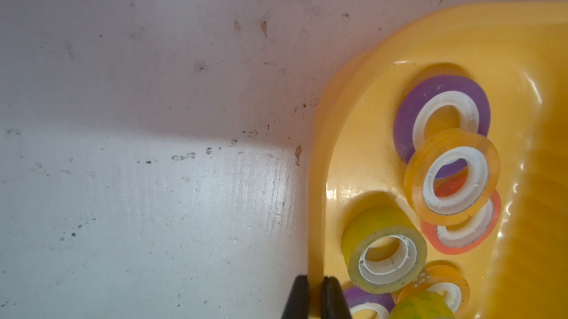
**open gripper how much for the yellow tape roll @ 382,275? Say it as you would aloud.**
five centimetres

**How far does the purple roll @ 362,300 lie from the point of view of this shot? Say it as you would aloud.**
seventeen centimetres

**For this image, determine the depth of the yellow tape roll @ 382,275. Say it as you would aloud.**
sixteen centimetres

